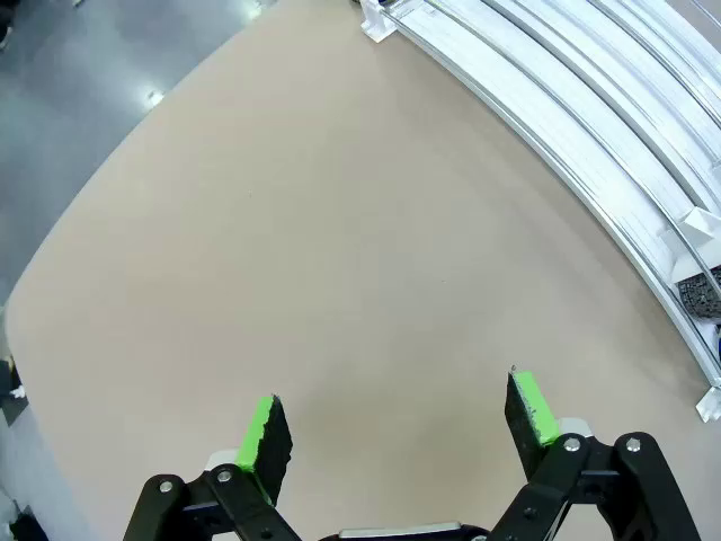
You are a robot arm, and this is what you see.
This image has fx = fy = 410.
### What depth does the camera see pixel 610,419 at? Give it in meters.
roughly 0.212 meters

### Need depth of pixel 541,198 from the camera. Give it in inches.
roughly 9.3 inches

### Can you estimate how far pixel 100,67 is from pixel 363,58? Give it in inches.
roughly 79.6 inches

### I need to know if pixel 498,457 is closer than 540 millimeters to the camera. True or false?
true

